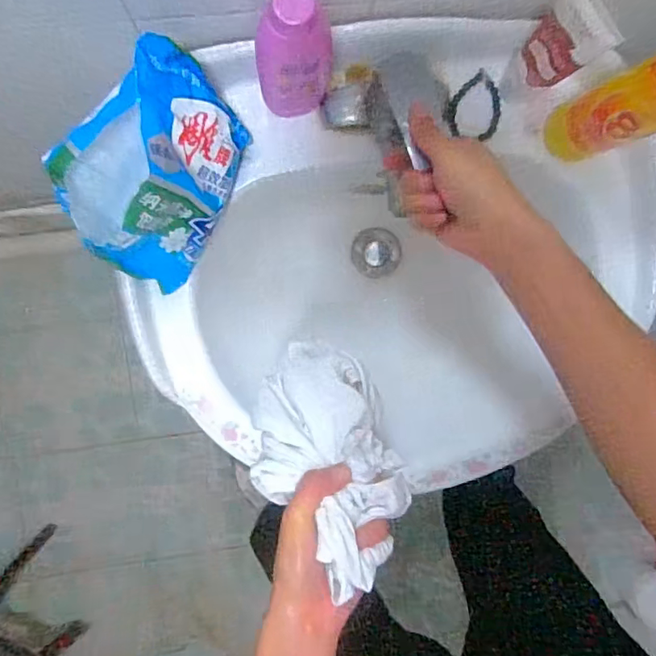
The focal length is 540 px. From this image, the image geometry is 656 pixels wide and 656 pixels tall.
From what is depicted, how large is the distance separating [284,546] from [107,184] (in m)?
0.335

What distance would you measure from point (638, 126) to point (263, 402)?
1.248ft

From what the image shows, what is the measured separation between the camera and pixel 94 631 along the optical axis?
133.3 cm

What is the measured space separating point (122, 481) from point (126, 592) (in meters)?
0.284

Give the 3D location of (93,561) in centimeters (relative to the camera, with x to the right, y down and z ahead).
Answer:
(-59.7, 59.3, 136.1)

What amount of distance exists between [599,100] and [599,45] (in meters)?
0.057

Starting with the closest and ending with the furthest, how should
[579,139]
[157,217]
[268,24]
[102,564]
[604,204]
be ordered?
[268,24], [157,217], [579,139], [604,204], [102,564]

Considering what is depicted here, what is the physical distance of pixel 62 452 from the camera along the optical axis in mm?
1327

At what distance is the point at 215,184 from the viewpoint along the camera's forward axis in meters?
0.483

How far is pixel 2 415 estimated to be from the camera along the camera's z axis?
4.068 feet

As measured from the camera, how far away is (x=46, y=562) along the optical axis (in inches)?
50.88

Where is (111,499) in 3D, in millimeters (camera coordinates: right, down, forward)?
(-563, 446, 1395)

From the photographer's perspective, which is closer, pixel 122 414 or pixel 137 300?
pixel 137 300

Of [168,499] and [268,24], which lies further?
[168,499]

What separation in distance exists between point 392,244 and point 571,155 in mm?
234

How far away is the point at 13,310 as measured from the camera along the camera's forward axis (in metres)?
1.213

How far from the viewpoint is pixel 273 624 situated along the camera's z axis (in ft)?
1.262

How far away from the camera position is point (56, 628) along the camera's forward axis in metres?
1.286

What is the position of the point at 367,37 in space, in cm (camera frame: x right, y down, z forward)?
(3.7, -27.7, 51.6)

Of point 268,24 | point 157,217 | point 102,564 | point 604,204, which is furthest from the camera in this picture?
point 102,564

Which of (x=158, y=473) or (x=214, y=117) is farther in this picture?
(x=158, y=473)

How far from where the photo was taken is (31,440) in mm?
1281

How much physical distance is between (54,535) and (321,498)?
1.189m
